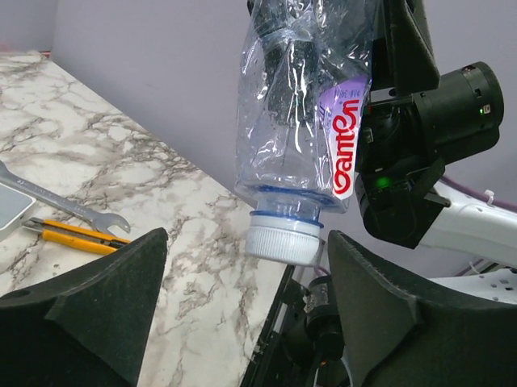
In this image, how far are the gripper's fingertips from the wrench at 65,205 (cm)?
40.1
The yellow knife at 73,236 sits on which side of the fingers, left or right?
left
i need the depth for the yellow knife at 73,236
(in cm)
41.0
